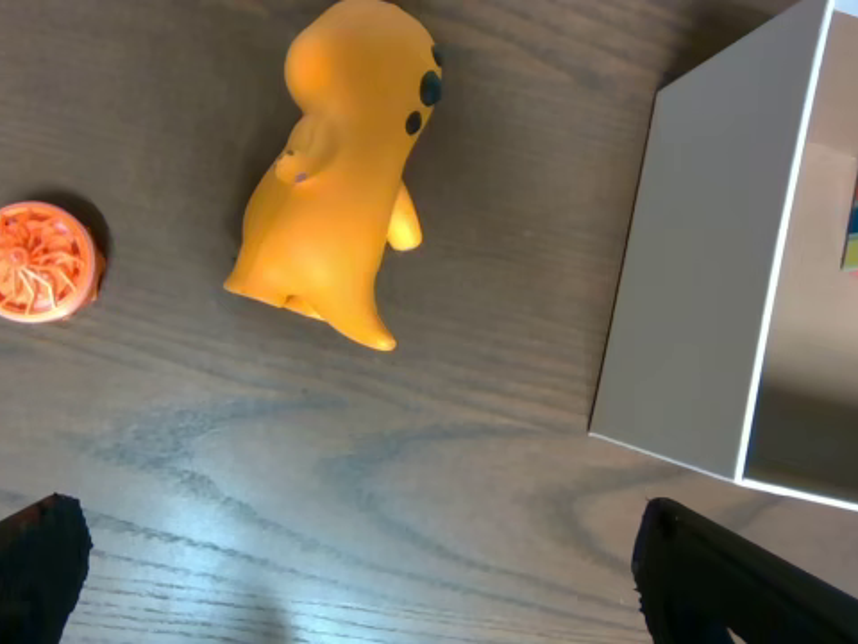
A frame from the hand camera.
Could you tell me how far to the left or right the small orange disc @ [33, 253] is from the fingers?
I'd say 13.6 centimeters left.
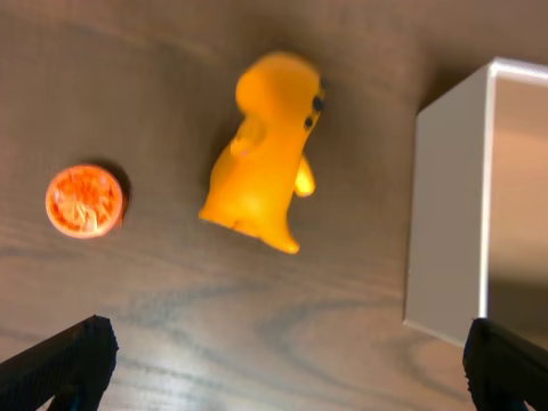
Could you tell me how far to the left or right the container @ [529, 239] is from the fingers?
I'd say 22.6 centimeters right.
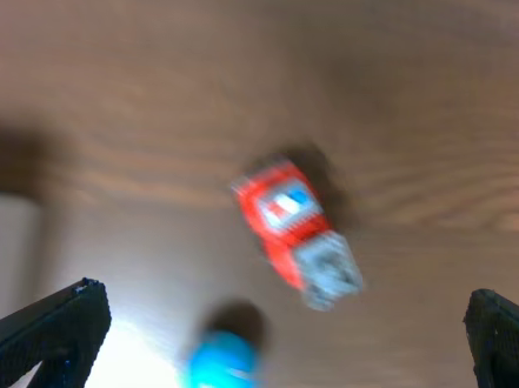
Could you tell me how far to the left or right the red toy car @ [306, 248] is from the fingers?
I'd say 1.5 centimeters right.
